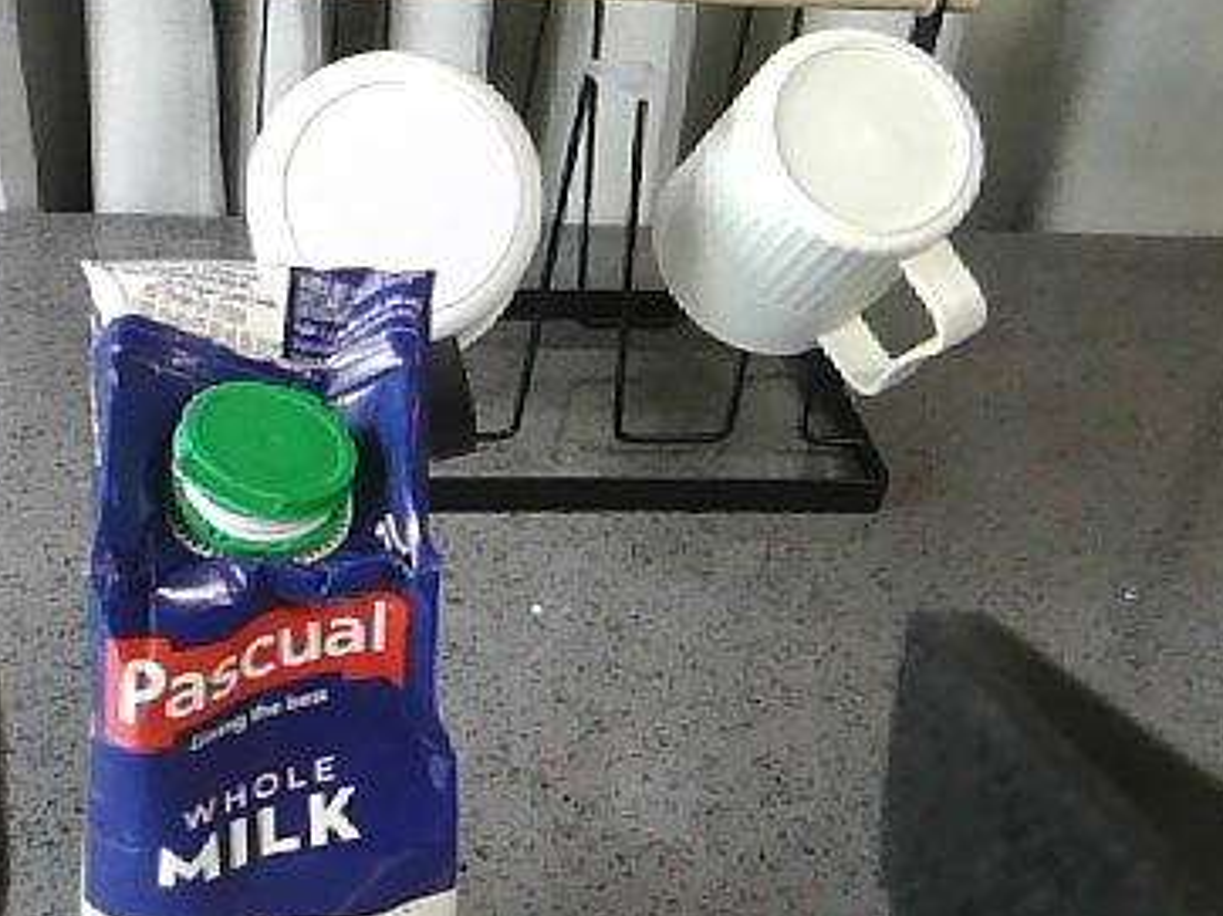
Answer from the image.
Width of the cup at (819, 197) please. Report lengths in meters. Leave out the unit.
0.100

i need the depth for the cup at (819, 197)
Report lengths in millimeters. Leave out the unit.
489

